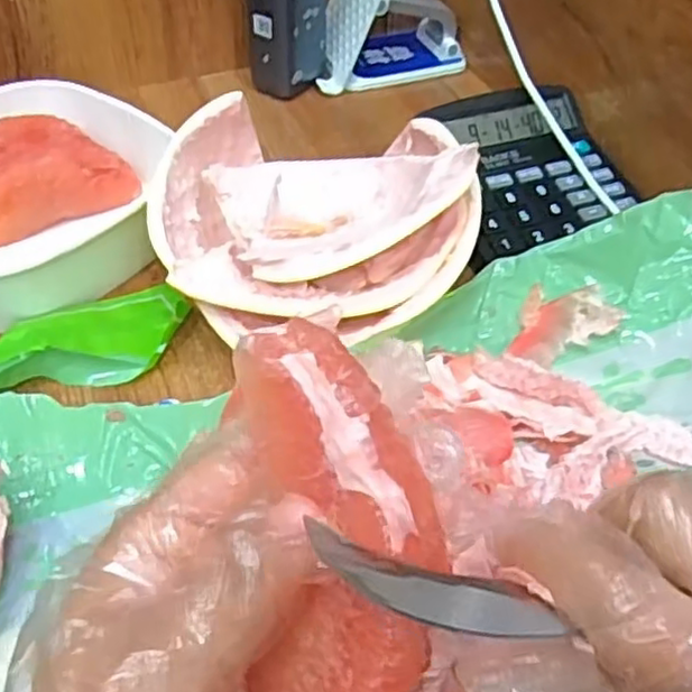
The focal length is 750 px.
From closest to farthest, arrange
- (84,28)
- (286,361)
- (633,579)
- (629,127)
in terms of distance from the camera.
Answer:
(633,579) < (286,361) < (629,127) < (84,28)

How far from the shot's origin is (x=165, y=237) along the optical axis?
0.39 meters

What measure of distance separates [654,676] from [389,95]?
51.3cm

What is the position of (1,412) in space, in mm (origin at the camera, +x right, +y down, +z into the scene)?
(-160, 31, 344)

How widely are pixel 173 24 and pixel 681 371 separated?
1.468 feet

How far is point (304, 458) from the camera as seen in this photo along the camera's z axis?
0.19 m

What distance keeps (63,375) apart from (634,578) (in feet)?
0.99

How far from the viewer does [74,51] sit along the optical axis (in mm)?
569

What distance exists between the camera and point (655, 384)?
1.274ft

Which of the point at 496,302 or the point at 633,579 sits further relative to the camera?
the point at 496,302

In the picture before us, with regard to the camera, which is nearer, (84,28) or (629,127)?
(629,127)

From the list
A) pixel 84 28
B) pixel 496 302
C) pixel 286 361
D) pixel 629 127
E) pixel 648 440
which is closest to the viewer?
pixel 286 361

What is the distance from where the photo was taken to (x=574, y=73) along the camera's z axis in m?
0.52

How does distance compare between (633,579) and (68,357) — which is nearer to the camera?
(633,579)

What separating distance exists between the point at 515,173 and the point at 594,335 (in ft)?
0.46

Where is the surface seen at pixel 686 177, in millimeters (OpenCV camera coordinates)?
(198, -98, 446)

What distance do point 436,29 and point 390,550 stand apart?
0.57m

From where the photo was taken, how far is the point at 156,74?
609mm

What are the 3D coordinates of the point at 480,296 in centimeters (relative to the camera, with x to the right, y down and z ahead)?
(7.1, -2.6, 40.0)

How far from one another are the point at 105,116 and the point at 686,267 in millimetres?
365

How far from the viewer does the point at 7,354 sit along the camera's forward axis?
36.7cm

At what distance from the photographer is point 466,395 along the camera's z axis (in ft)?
1.18

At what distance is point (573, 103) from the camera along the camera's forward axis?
52.1cm
